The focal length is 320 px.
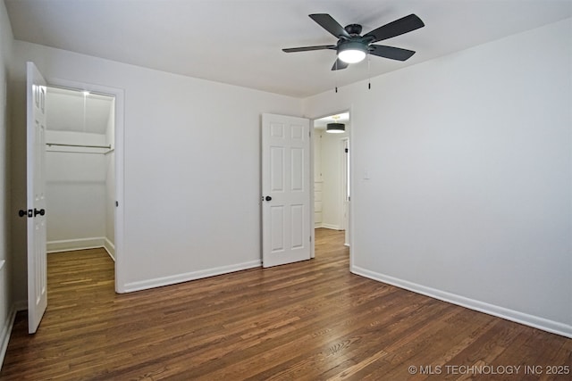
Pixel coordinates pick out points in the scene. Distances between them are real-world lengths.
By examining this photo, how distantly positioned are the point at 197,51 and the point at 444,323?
3278 mm

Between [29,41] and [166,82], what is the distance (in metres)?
1.22

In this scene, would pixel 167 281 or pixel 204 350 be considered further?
pixel 167 281

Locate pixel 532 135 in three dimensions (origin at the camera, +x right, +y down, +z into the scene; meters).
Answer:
(2.01, -0.45, 2.62)

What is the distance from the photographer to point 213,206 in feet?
13.2

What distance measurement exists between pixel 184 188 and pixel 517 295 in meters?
3.47

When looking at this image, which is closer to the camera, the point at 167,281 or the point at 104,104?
the point at 167,281

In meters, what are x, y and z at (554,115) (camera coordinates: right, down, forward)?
(2.11, -0.59, 2.51)

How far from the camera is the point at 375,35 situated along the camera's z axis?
2285mm

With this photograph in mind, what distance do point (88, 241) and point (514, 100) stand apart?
6.41m

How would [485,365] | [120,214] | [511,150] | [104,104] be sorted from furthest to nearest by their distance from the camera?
[104,104], [120,214], [511,150], [485,365]

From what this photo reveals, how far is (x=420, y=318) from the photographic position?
2.76 metres

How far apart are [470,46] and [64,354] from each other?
410 centimetres

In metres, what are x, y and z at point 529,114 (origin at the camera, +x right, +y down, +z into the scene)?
(2.00, -0.62, 2.63)

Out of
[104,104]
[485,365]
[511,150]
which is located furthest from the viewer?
[104,104]

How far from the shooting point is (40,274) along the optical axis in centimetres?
273

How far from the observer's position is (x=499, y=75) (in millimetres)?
2803

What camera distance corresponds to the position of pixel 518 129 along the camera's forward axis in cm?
269

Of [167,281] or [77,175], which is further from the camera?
[77,175]

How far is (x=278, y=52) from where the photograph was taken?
306 cm

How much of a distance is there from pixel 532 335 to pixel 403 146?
2.03 m

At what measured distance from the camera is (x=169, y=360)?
7.00 ft

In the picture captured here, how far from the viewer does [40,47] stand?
2.97 m
